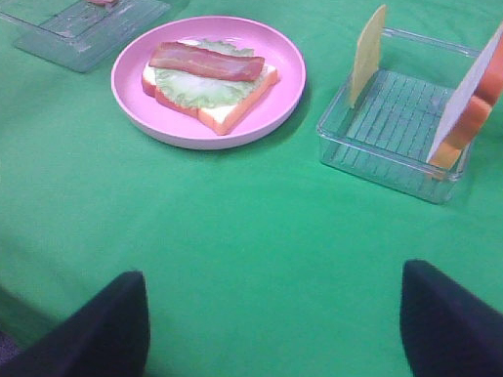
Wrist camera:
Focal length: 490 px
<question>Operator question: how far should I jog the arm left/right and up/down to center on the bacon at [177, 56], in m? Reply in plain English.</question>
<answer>Adjust 0.089 metres left and 0.002 metres up.</answer>
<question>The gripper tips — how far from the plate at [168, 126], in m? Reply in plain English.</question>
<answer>The plate at [168, 126] is 0.398 metres away.</answer>
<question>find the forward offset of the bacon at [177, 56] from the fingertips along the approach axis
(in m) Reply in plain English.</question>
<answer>About 0.439 metres.</answer>
